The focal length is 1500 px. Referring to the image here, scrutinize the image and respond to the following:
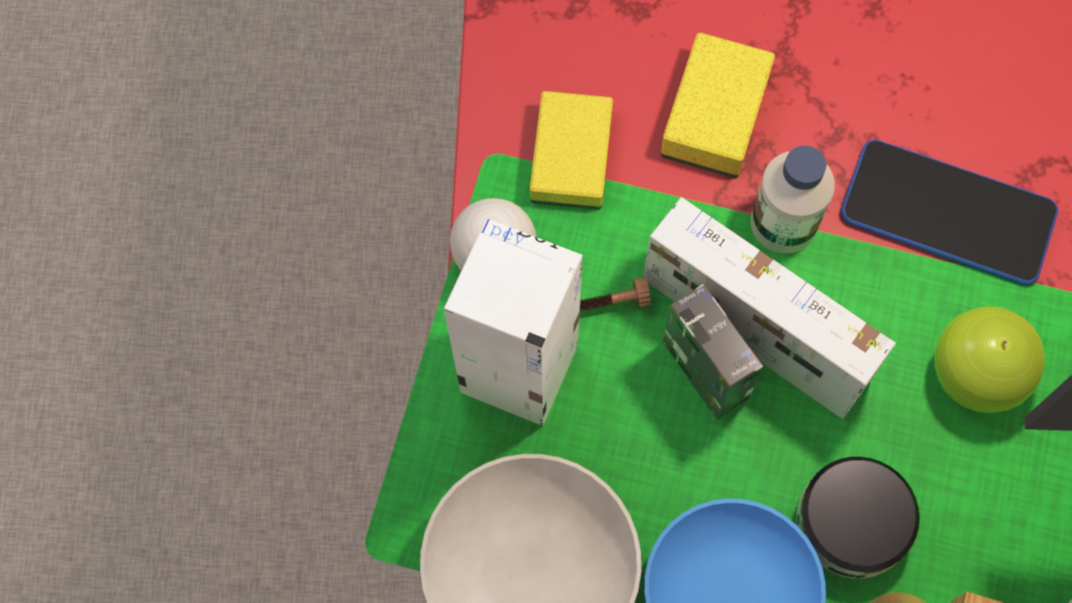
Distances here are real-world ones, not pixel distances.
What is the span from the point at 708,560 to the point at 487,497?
170mm

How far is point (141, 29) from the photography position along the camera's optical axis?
2339 millimetres

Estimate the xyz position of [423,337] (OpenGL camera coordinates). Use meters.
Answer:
(-0.162, -0.052, -2.162)

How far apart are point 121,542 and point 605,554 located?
1.156 meters

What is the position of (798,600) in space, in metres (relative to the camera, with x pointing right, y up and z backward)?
(0.189, -0.215, -1.086)

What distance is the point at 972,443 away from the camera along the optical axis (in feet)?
3.730

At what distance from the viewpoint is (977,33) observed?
4.127 feet

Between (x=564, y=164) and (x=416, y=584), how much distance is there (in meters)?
1.001

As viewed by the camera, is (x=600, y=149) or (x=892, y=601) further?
(x=600, y=149)

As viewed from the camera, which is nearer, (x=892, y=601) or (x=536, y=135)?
(x=892, y=601)

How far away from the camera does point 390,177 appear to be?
224.8 centimetres

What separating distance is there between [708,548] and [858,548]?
4.26 inches

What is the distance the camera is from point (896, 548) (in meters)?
1.075

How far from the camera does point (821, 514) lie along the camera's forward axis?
108.4cm

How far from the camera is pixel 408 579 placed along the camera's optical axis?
2044 mm

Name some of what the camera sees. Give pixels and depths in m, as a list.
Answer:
- bolt [621,297]: 1.162 m
- phone [950,212]: 1.193 m

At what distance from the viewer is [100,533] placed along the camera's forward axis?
2.069 m
